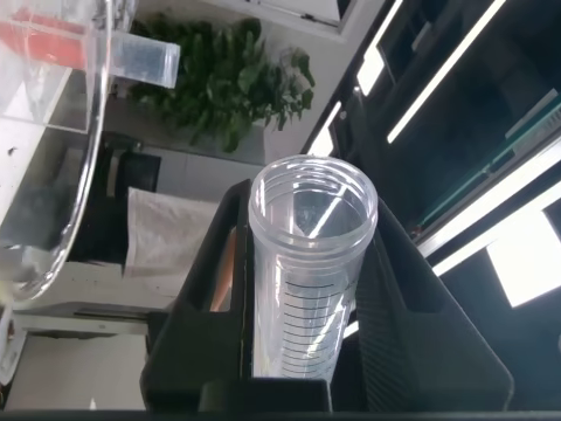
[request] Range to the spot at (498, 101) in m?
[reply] 3.45
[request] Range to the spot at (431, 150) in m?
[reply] 4.16
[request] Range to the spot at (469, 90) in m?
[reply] 3.73
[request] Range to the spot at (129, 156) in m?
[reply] 2.81
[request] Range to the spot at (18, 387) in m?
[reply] 2.52
